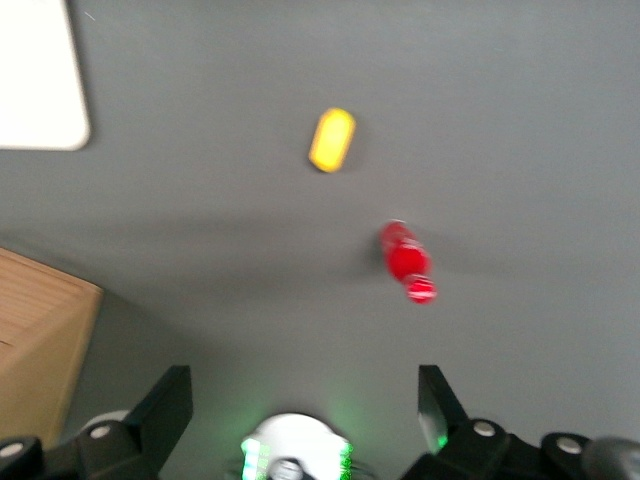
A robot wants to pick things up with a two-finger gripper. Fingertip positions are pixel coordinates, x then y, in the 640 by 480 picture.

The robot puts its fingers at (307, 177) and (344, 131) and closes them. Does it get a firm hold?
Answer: No

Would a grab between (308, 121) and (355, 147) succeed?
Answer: Yes

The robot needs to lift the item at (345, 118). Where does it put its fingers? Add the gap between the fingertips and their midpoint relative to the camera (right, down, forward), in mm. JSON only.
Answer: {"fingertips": [[311, 131], [349, 146]], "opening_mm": 55, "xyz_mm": [8, -137, 522]}

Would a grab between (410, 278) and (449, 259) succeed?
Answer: No

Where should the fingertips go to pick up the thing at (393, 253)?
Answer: [[393, 285], [432, 266]]

